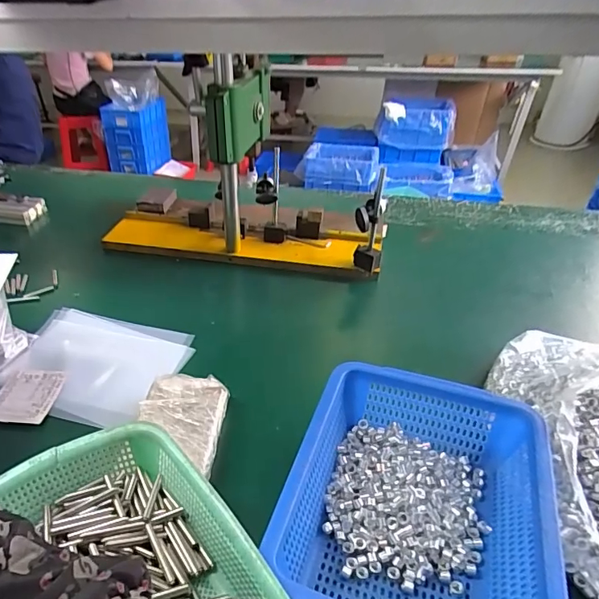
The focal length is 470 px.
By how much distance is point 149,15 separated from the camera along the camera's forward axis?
20.60 inches

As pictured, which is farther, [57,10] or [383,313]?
[383,313]

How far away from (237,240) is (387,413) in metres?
0.56

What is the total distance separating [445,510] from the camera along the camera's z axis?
0.53 m

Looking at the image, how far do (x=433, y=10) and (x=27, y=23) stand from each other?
422 millimetres

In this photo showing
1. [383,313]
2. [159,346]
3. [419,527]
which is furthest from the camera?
[383,313]

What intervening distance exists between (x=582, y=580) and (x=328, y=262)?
674mm

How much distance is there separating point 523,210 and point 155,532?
3.940 feet

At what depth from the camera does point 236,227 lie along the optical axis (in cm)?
100.5

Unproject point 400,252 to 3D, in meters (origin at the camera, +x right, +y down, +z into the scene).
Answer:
(0.206, -0.092, 1.086)

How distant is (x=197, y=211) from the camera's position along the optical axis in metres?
1.14

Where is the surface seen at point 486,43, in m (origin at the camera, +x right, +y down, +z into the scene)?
(0.169, -0.236, 0.501)

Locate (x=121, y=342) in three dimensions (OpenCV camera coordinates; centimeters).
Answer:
(-30.4, 7.7, 76.3)

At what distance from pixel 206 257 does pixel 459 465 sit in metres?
0.67

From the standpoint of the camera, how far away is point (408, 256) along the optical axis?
3.521 ft

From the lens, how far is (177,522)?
439 mm

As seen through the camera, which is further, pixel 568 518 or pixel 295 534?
pixel 568 518

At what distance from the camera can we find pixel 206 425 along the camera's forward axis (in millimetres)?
586

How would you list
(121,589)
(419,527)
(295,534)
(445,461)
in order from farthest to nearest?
(445,461)
(419,527)
(295,534)
(121,589)

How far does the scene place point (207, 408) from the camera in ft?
1.99

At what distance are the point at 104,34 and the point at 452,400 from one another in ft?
1.93

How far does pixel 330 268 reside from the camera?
3.315 feet

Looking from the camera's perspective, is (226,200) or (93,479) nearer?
(93,479)
